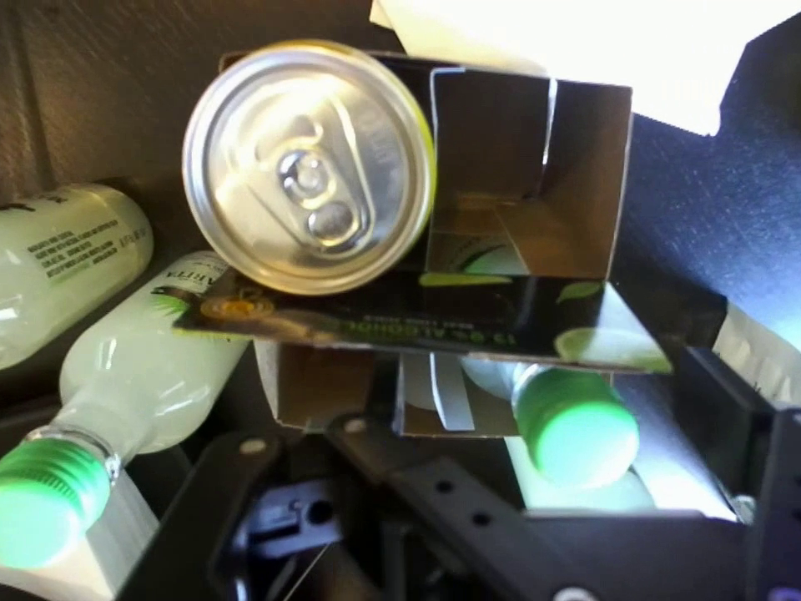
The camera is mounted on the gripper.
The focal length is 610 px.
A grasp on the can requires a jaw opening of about 2.2 inches.
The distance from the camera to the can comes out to 5.5 inches.
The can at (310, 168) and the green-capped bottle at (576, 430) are 3.3 inches apart.
